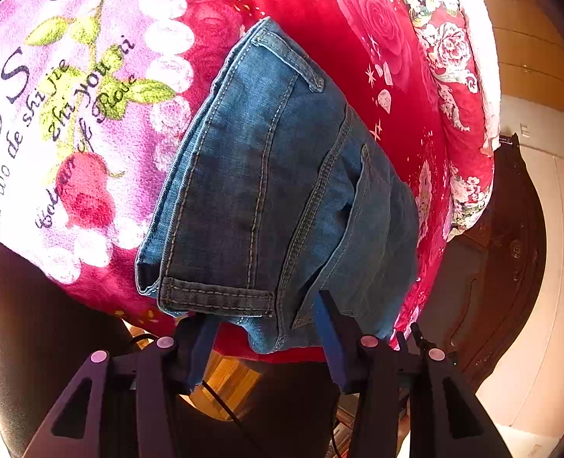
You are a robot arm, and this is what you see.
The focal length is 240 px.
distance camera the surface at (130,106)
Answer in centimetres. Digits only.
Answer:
8.2
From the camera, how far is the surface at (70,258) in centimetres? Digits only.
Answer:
8.3
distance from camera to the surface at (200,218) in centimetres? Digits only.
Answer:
9.7
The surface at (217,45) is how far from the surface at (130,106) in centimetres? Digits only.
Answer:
6.2
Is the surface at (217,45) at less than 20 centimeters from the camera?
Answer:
Yes
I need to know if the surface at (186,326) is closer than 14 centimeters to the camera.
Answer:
Yes
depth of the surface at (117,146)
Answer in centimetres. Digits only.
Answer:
8.3
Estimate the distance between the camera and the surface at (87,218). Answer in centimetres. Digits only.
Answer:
8.4
